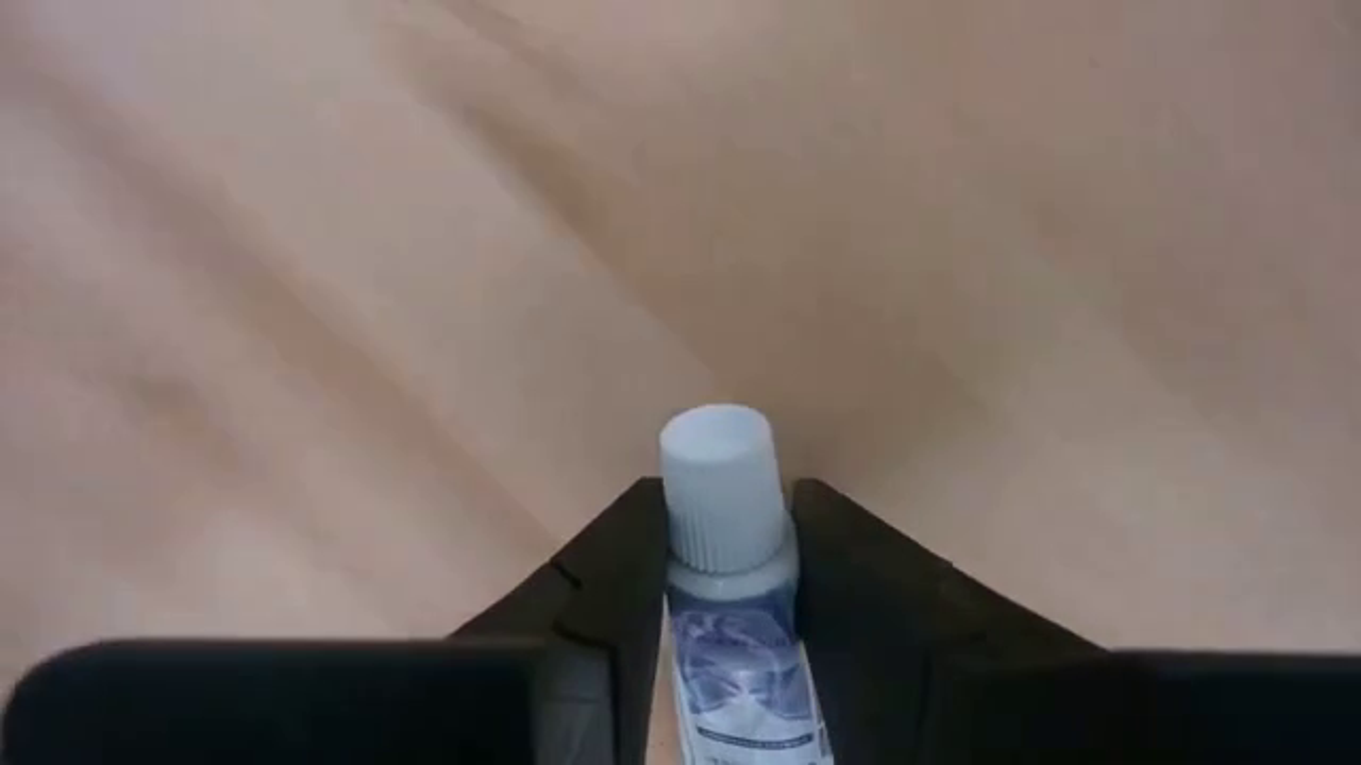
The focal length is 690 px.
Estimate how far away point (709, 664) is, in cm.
10.0
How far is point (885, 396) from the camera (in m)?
0.104
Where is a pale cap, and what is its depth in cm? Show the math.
Pixel: (717, 479)
Edges: (710, 404), (737, 574)
Apparent size = sqrt((737 - 710)^2 + (574 - 404)^2) = 172 px
Physical size ≈ 2.4 cm
Distance = focal length * physical size / apparent size = 690 * 2.4 / 172 = 9.6 cm
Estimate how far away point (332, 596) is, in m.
0.150
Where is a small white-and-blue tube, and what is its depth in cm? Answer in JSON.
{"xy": [738, 678], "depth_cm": 10.0}
